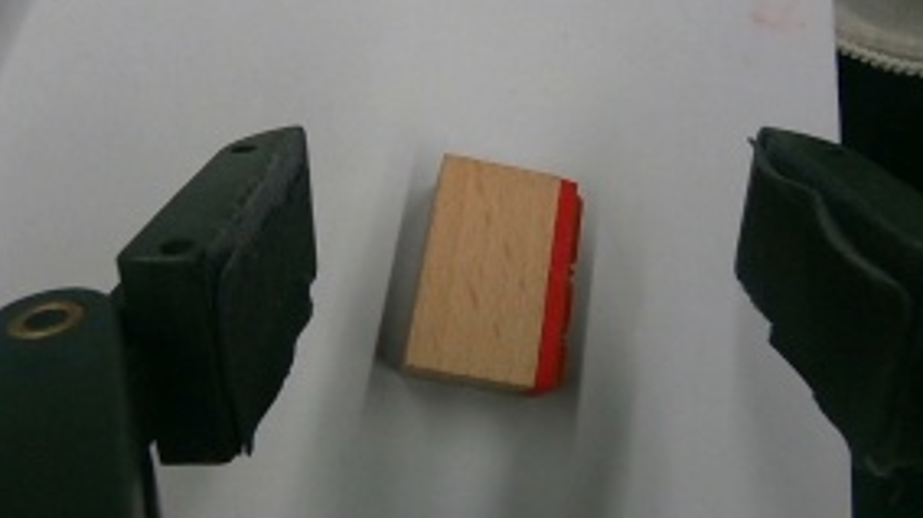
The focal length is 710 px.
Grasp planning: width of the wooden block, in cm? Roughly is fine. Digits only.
2

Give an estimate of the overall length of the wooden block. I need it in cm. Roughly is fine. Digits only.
3

